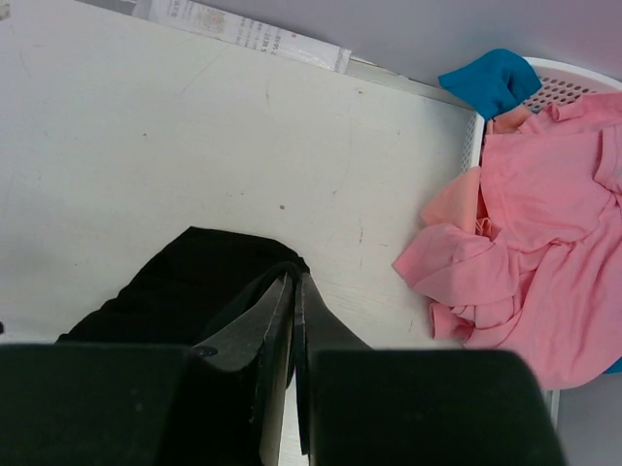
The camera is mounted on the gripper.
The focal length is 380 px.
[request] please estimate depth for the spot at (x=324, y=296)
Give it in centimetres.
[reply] 49.3 centimetres
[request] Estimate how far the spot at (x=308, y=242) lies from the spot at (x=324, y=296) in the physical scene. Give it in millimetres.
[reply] 74 millimetres
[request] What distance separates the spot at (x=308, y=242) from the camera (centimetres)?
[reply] 50.3 centimetres
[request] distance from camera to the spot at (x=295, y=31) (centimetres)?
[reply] 56.6 centimetres
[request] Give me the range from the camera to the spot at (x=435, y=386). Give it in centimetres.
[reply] 3.2 centimetres
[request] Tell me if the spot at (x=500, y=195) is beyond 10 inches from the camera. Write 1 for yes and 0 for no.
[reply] 1
